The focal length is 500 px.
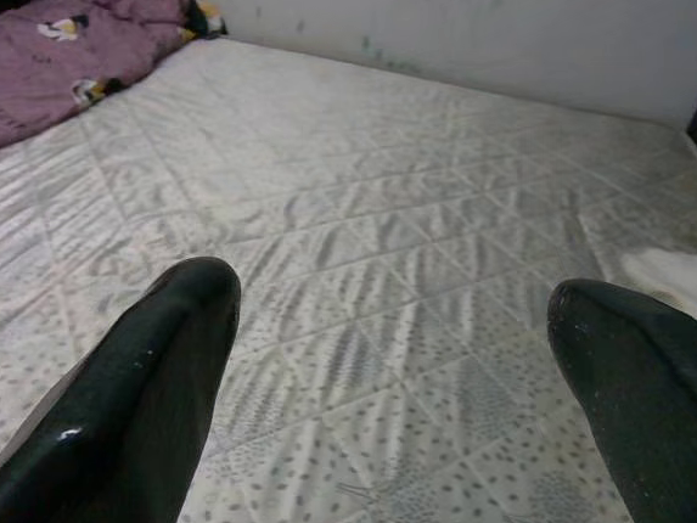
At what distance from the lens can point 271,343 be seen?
1.850 ft

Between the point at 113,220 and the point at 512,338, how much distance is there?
1.867 feet

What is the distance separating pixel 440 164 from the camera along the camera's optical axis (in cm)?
94.5

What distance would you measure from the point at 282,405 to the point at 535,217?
22.00 inches

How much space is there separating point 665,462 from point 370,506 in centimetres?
41.3

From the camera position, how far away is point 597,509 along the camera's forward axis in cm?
45.5

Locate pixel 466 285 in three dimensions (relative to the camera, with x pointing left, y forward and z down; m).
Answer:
(-0.164, 0.680, 0.033)

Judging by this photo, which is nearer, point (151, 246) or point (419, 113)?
point (151, 246)

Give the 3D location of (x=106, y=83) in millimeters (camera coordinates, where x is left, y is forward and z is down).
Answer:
(497, 1030, -367)

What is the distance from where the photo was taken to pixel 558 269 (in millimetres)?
732

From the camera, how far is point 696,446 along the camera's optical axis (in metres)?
0.060

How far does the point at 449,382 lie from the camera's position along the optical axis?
21.56 inches

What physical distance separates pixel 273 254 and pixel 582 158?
73.0 cm

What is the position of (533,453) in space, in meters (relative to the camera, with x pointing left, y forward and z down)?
(-0.187, 0.491, 0.193)

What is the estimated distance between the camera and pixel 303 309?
0.611m

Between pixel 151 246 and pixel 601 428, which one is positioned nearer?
pixel 601 428

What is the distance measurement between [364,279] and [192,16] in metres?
1.041

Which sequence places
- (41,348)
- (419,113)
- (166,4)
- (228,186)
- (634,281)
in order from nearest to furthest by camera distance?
1. (41,348)
2. (634,281)
3. (228,186)
4. (419,113)
5. (166,4)

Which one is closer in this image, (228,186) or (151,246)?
(151,246)

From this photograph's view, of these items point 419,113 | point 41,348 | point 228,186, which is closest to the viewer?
point 41,348

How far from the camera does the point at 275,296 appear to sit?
2.046 feet

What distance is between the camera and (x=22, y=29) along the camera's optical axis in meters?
1.141

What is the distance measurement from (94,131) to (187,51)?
48.3 cm
